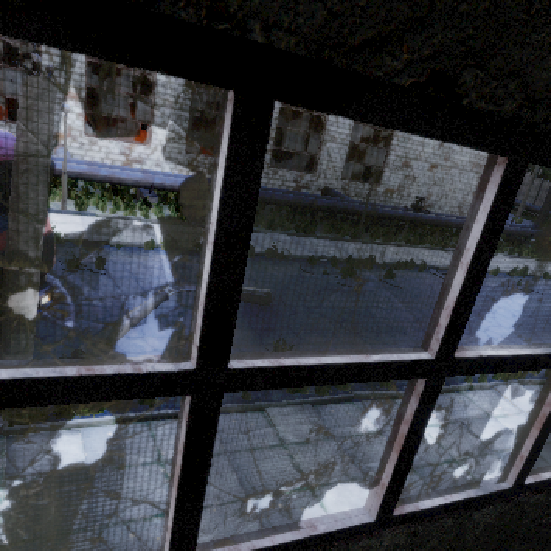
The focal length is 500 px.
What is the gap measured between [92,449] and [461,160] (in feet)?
101

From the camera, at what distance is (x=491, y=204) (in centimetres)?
234

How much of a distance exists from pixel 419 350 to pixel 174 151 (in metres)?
24.0

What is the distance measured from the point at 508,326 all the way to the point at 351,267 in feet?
18.5

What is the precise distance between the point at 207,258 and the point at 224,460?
243 inches

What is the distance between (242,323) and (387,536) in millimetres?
9326

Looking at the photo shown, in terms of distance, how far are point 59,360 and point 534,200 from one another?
5752 cm

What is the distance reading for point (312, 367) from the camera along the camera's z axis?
228cm

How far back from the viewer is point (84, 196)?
20.1 m

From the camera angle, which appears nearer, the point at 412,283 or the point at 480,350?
the point at 480,350

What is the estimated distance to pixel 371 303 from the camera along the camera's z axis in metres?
15.5

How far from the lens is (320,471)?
749cm

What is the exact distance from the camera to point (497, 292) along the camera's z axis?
783 inches

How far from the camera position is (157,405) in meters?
8.38

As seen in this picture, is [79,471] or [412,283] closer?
[79,471]

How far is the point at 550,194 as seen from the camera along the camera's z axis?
31.9m

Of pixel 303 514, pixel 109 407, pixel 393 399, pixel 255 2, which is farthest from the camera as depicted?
pixel 393 399

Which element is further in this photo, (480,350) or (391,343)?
(391,343)

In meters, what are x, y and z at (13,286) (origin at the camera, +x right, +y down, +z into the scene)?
(-3.50, 0.20, 6.96)

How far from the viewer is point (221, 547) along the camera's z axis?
2.59m

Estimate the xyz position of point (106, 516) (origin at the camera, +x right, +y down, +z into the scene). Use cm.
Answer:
(-209, 301, 600)

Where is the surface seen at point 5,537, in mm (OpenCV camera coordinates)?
(-3035, 2982, 5491)

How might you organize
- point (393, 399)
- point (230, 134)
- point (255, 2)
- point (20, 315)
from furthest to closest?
1. point (393, 399)
2. point (20, 315)
3. point (230, 134)
4. point (255, 2)
